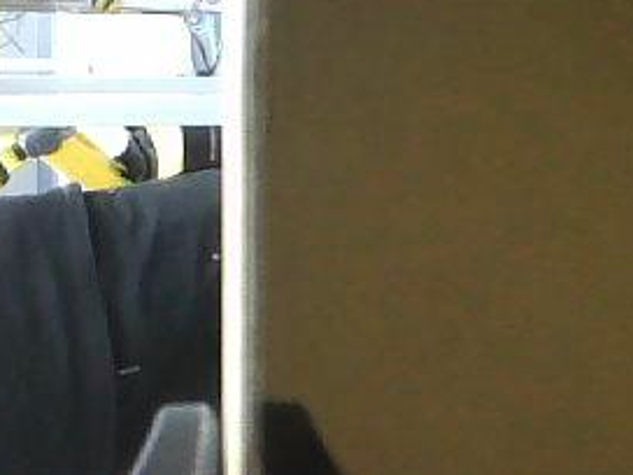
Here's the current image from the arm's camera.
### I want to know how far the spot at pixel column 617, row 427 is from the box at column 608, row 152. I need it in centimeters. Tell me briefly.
Somewhere around 3.5 centimeters.

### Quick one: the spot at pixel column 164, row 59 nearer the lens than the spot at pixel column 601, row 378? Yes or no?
No

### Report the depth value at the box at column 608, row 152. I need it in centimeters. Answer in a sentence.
The box at column 608, row 152 sits about 14.3 centimeters away.

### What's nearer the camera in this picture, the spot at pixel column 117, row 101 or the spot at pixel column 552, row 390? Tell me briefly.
The spot at pixel column 552, row 390, I think.

